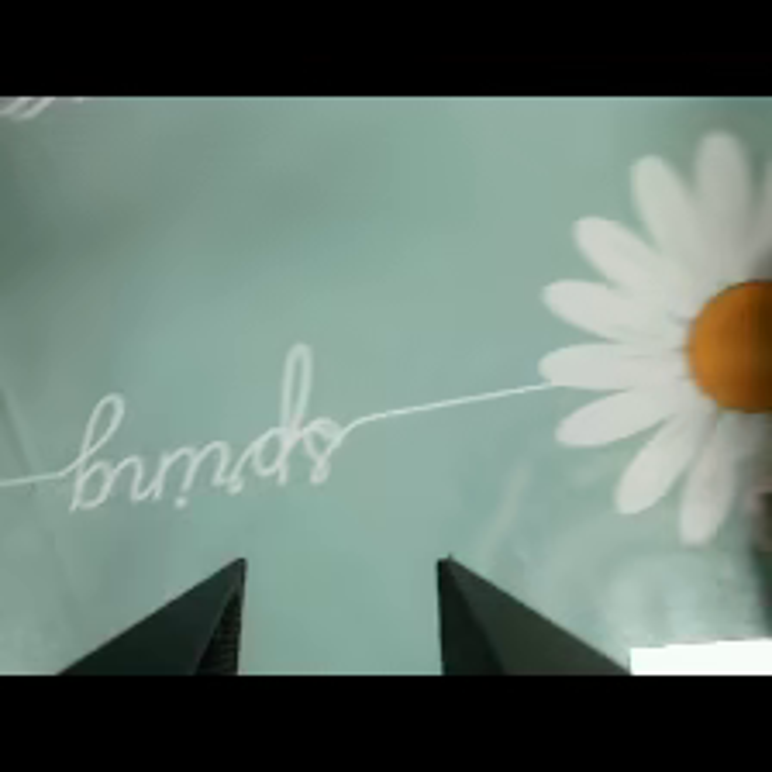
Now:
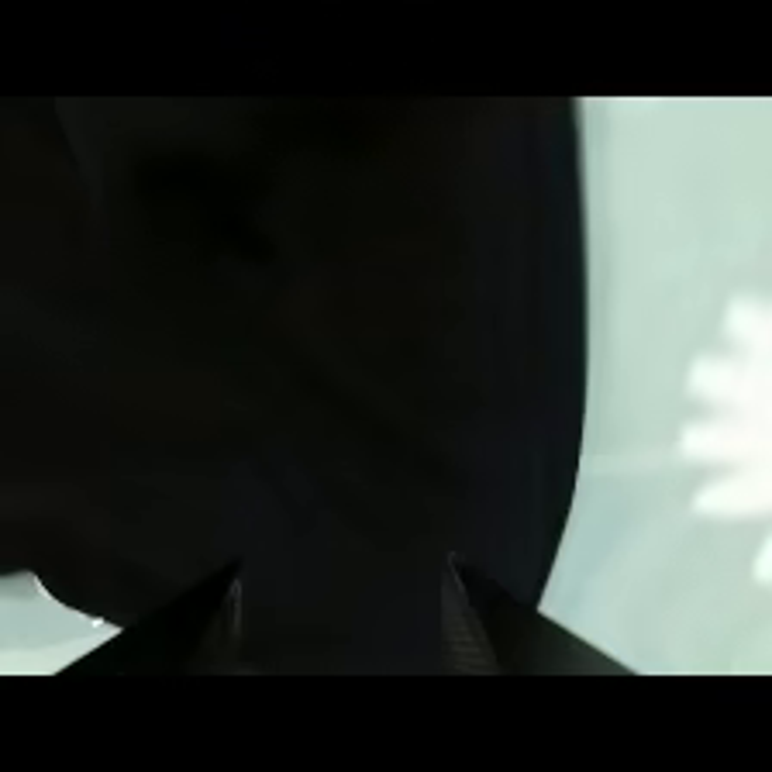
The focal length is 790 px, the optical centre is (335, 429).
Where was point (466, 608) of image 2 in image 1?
on the gripper
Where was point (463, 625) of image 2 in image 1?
on the gripper
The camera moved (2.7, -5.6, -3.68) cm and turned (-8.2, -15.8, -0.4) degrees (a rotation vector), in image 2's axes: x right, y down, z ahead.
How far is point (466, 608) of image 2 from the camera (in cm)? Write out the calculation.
Same point in image 1: it moves with the camera, so can't triangulate
Estimated depth: about 16.8 cm
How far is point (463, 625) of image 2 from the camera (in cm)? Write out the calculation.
Same point in image 1: it moves with the camera, so can't triangulate
Estimated depth: about 17.4 cm
